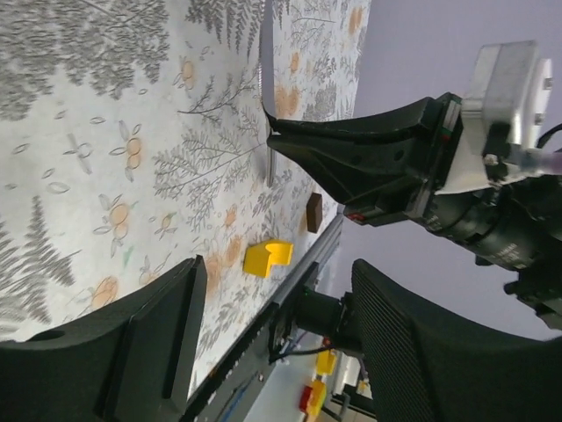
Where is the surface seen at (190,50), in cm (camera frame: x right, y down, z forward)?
(-5.3, -9.5, 22.4)

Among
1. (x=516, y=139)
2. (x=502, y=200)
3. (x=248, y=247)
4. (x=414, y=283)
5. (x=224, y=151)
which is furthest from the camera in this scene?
(x=414, y=283)

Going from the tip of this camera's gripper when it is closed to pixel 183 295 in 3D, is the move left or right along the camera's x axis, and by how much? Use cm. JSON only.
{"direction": "left", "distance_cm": 2.9}

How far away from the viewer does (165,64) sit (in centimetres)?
20.6

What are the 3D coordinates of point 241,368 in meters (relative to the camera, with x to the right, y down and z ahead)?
(-0.046, 0.183, 0.435)

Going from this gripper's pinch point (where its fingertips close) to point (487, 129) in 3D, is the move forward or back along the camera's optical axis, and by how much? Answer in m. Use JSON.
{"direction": "forward", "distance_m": 0.019}

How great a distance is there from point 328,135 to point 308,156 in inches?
1.07

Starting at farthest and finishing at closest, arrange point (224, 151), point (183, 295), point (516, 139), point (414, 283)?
point (414, 283) → point (224, 151) → point (516, 139) → point (183, 295)

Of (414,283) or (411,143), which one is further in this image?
(414,283)

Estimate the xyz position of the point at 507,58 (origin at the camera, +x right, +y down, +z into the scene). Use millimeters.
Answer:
(102, -68, 168)

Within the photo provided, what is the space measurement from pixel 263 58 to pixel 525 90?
210 mm

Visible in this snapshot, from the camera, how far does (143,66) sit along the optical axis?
0.192m

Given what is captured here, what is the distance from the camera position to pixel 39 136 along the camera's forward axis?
148 mm

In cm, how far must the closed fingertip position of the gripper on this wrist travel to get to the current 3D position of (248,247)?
23.3

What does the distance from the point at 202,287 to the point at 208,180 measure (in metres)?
0.143

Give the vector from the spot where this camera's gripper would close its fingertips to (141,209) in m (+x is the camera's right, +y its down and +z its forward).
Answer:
(-0.077, -0.021, 0.066)

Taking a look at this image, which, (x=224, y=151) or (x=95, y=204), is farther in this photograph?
(x=224, y=151)

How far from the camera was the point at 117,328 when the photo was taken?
7.7cm

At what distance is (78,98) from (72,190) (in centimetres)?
4.0

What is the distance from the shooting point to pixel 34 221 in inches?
6.07

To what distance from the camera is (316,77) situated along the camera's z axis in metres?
0.459

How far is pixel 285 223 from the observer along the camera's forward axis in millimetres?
476

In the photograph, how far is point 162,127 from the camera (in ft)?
0.707

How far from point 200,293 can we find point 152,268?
106mm

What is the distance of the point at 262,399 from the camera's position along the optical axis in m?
0.559

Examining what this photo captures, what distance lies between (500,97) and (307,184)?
369 mm

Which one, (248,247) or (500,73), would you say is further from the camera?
(248,247)
